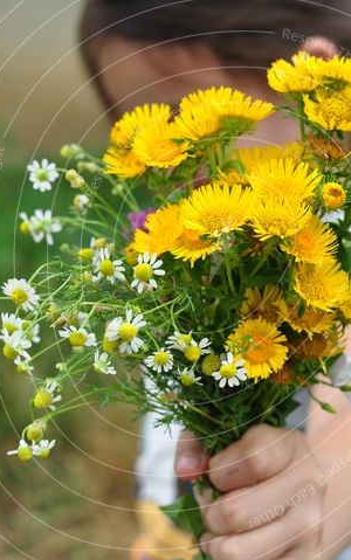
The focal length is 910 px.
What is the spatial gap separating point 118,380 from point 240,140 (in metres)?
0.27

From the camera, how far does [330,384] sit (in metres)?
0.43

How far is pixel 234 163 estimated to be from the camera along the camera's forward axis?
0.39 metres

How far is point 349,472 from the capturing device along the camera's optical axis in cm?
55

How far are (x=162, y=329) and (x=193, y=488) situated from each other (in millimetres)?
130

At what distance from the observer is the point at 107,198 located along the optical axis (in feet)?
2.28

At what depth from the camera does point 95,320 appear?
38 centimetres

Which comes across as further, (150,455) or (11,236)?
(11,236)

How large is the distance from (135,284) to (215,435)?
0.09 metres

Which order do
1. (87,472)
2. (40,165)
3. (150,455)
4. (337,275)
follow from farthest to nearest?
1. (87,472)
2. (150,455)
3. (40,165)
4. (337,275)

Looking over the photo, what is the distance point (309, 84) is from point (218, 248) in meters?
0.08

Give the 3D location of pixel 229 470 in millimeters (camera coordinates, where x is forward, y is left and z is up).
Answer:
(426, -26, -90)

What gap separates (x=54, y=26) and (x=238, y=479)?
0.93m

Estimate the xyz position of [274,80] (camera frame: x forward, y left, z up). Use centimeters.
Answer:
(38, -4, 9)

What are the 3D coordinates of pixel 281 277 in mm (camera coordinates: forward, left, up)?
(375, -44, 1)

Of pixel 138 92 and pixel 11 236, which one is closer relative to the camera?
pixel 138 92

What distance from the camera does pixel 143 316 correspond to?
369 millimetres

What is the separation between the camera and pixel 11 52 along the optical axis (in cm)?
126

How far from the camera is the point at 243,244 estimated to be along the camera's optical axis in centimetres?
37

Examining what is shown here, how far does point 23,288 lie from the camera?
1.21ft

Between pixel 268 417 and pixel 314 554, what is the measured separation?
88 millimetres

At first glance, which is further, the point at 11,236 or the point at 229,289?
the point at 11,236

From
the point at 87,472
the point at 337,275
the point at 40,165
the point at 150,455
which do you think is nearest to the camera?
the point at 337,275
